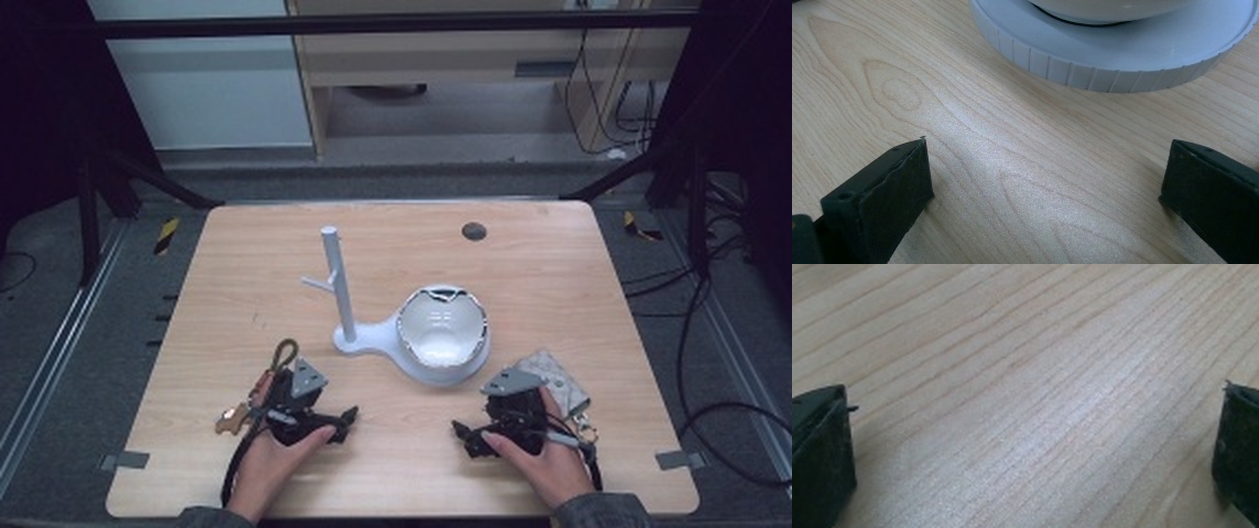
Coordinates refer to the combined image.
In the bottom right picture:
> Is it the case that the surface at (1141, 444) lies farther from the camera than the surface at (1256, 314)? Write 1 for yes and 0 for no.
0
> Looking at this photo, is the surface at (802, 276) or the surface at (1118, 521) farther from where the picture was taken?
the surface at (802, 276)
> Quick one: depth of the surface at (1200, 347)? A rough figure will do.
12 centimeters
> what depth is the surface at (915, 426) at
A rough figure will do.
10 centimeters
> How far does the camera sit from the surface at (1208, 410)? A rough figure will do.
11 centimeters
> Distance from the surface at (1141, 444) to the surface at (1256, 314)? A rough figure will do.
5 centimeters
